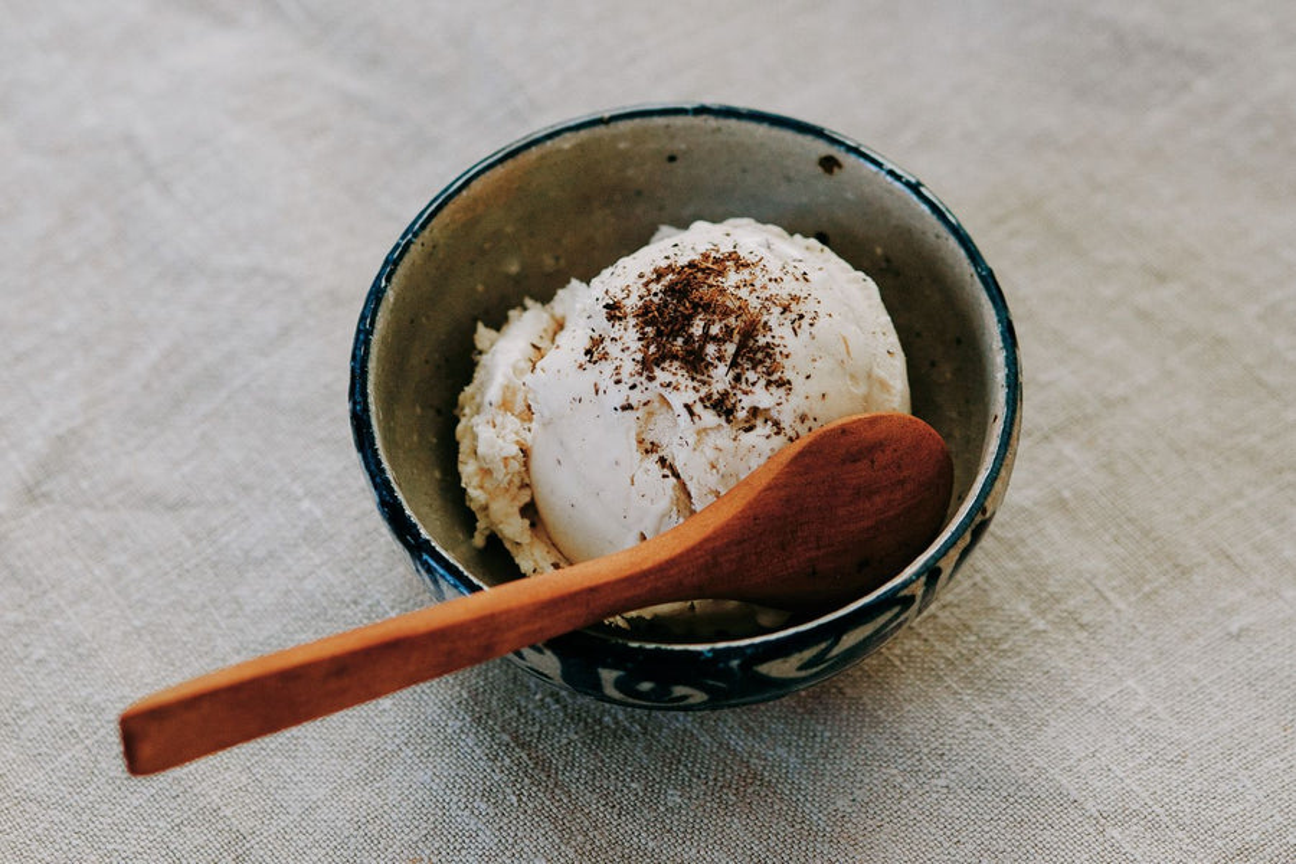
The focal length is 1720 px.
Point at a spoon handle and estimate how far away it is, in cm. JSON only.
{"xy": [366, 664], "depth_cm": 25.4}
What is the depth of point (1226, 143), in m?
0.40
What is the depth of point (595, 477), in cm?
30.5
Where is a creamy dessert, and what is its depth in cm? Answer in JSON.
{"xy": [668, 392], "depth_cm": 30.0}
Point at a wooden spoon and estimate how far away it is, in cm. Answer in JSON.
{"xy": [714, 552], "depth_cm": 28.2}
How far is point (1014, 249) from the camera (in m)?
0.39
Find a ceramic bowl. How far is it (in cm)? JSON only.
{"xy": [586, 232], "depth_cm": 35.1}
